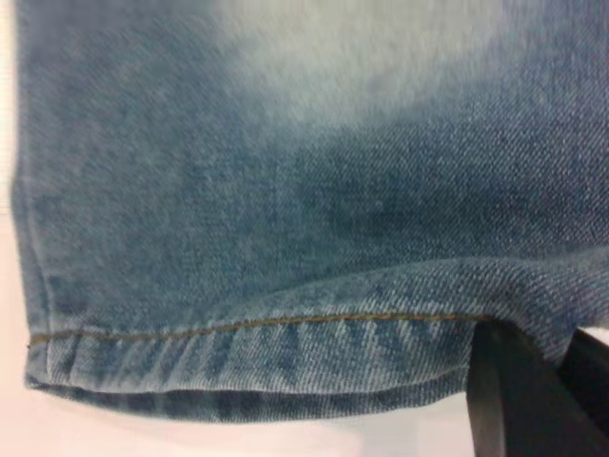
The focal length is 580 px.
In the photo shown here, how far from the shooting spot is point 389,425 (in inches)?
7.99

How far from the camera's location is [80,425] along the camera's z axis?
21.0cm

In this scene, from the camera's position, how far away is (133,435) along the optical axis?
209mm

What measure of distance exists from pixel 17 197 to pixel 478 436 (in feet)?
0.531

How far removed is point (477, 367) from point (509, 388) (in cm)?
2.4

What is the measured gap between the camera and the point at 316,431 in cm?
20.5

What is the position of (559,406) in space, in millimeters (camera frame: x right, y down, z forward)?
(39, 27, 93)

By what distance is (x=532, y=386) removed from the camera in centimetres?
9.9

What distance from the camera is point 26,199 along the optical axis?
19.5 centimetres

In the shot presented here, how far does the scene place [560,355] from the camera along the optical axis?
109mm

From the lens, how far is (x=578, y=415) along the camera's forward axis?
9.0 cm

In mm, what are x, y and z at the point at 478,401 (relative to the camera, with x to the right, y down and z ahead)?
(34, 34, 120)

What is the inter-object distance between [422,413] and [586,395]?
0.109 m

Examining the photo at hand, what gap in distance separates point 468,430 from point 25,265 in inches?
6.28

